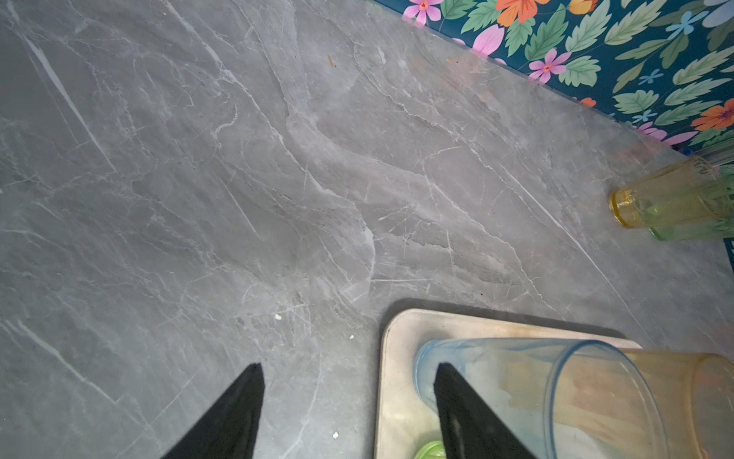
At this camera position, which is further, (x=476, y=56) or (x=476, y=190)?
(x=476, y=56)

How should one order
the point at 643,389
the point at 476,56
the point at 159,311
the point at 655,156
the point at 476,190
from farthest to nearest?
the point at 655,156 > the point at 476,56 > the point at 476,190 > the point at 159,311 > the point at 643,389

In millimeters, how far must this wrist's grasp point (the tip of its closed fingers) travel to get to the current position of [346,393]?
158

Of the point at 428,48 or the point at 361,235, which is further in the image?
the point at 428,48

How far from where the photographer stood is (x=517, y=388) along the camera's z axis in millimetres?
141

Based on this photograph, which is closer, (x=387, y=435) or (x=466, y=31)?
(x=387, y=435)

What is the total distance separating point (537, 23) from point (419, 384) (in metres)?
0.508

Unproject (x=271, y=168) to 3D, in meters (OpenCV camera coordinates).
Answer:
(-0.082, -0.059, 0.258)

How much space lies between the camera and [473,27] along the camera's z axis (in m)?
0.408

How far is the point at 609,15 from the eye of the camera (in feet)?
1.228

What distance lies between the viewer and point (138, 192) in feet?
0.714

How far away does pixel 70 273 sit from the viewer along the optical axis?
19.1 centimetres

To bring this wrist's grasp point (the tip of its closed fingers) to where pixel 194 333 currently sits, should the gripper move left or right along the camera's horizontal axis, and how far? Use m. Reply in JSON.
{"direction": "left", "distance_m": 0.125}

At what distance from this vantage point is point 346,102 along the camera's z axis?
0.307 m

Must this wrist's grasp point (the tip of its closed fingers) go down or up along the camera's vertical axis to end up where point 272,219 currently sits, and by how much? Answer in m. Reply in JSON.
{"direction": "up", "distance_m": 0.062}

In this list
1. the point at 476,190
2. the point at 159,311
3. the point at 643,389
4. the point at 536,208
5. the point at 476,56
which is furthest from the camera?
the point at 476,56

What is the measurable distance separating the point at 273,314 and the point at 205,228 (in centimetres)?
9.3

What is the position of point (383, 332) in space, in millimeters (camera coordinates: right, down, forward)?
(30, 93, 252)

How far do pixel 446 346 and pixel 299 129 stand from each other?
0.248 m

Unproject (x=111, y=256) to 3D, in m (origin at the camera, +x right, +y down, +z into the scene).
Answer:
(-0.189, 0.018, 0.201)

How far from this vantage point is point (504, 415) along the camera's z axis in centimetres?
14.4

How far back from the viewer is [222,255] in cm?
22.6

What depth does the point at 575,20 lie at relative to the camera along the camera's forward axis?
15.09 inches

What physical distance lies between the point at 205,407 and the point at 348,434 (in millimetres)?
118

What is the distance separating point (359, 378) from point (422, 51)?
1.323 ft

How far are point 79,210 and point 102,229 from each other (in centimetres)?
2.2

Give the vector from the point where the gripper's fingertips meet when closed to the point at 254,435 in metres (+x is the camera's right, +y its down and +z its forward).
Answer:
(-0.032, 0.013, -0.008)
